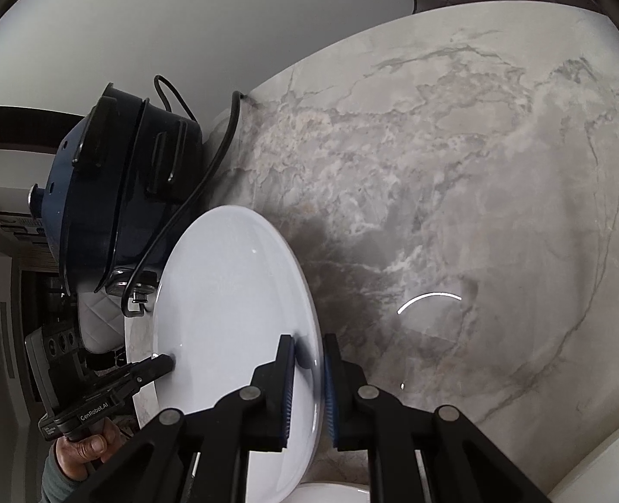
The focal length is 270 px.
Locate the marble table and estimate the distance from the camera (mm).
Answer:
(476, 192), 111 mm

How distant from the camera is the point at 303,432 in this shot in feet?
0.309

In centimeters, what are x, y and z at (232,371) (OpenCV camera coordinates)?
(-5.3, 8.3, 16.5)

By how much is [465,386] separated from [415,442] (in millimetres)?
64

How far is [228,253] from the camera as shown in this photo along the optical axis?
16.9cm

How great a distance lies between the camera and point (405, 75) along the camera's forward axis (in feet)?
0.462

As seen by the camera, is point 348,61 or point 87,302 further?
point 87,302

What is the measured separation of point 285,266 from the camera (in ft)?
0.421

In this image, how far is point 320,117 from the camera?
7.23 inches

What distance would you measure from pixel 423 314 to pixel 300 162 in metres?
0.136

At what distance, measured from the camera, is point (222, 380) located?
0.170 metres

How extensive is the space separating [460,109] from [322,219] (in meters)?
0.112

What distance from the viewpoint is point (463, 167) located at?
11.6 centimetres

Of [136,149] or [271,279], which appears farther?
[136,149]

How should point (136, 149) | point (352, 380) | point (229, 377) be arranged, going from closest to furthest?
point (352, 380), point (229, 377), point (136, 149)

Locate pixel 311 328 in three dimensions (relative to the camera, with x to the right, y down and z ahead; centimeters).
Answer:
(0.1, 3.1, 10.3)

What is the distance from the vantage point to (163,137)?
21.9 cm
